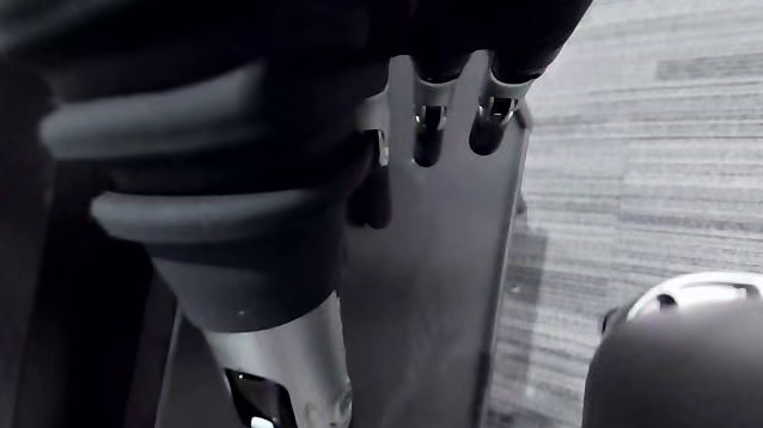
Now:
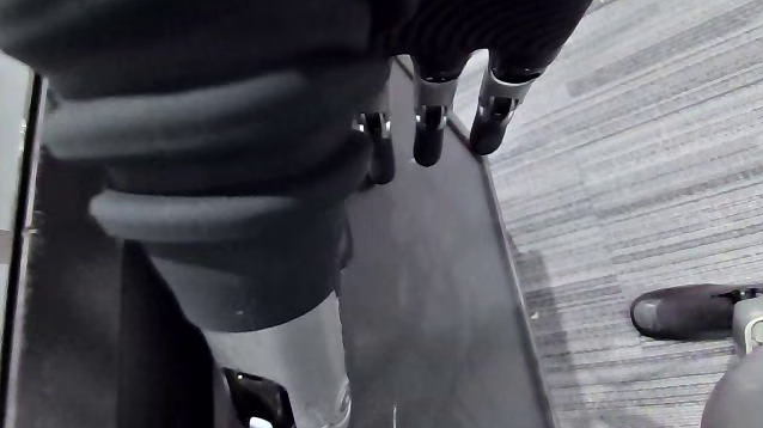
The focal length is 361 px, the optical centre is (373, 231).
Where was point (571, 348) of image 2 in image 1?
[536, 329]
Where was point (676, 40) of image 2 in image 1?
out of view
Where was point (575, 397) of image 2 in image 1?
[521, 371]
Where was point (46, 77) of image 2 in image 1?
on the gripper
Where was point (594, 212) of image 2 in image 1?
[619, 212]
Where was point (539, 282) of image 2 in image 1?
[534, 261]
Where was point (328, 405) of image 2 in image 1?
on the gripper
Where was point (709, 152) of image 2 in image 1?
out of view
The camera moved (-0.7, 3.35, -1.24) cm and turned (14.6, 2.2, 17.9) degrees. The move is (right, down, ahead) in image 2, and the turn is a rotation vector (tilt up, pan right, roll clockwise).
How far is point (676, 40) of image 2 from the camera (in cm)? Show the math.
Match in image 1: out of view, so can't triangulate
Depth by eye ≈ 58.0 cm
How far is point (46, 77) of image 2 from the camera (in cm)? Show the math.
Match in image 1: it moves with the camera, so can't triangulate
Depth by eye ≈ 4.3 cm
